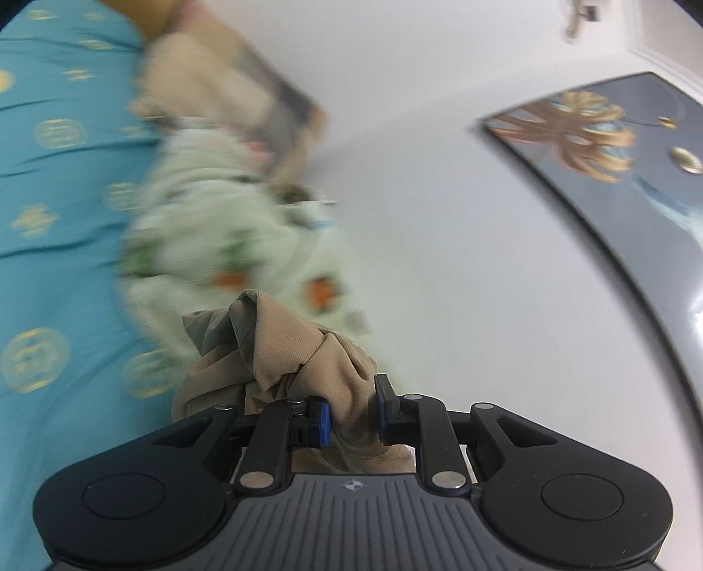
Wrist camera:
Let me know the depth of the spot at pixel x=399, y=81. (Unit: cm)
Roughly 101.6 cm.
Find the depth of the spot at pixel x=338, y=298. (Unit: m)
Close to 0.464 m.
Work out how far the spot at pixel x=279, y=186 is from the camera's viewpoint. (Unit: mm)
1005 mm from the camera.
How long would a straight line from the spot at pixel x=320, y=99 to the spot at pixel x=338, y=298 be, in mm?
approx 933 mm
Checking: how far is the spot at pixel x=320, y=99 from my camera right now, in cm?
Somewhere near 102.0 cm.
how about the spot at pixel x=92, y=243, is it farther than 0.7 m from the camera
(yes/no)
No.
